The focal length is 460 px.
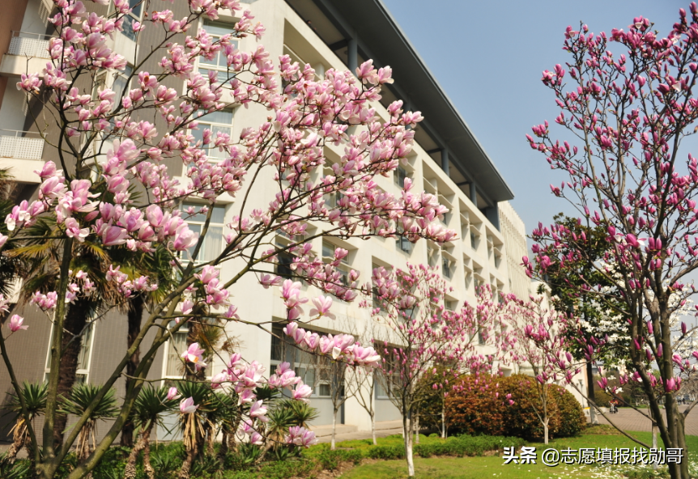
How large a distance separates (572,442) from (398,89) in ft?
68.1

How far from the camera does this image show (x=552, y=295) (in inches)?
948

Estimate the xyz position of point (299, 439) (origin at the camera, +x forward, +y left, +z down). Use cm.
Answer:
(281, 30, 122)

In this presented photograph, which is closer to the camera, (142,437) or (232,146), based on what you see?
(232,146)

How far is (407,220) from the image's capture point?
334 centimetres

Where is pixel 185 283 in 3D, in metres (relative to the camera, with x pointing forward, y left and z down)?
(3.17, 1.12, 0.30)

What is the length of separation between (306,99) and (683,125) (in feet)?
13.0

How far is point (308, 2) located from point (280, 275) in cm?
2130

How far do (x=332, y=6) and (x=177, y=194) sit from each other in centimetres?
2071

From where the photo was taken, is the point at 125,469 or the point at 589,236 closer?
the point at 589,236

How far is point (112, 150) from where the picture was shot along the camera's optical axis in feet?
9.16

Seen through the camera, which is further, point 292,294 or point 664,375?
point 664,375

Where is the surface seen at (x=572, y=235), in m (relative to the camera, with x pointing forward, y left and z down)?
(5.91, -2.86, -0.05)

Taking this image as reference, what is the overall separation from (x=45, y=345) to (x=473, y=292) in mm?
27988

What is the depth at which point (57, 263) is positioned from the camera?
340 inches

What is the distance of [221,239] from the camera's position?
15570 mm

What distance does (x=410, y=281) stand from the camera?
11383mm

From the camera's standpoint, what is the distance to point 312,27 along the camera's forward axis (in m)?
21.4

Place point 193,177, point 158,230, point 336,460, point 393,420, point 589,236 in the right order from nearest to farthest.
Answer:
point 158,230 → point 193,177 → point 589,236 → point 336,460 → point 393,420

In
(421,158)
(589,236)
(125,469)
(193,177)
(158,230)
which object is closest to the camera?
(158,230)

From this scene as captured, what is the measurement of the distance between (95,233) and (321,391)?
16687 mm

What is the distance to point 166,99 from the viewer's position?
3600mm

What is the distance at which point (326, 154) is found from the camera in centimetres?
1941
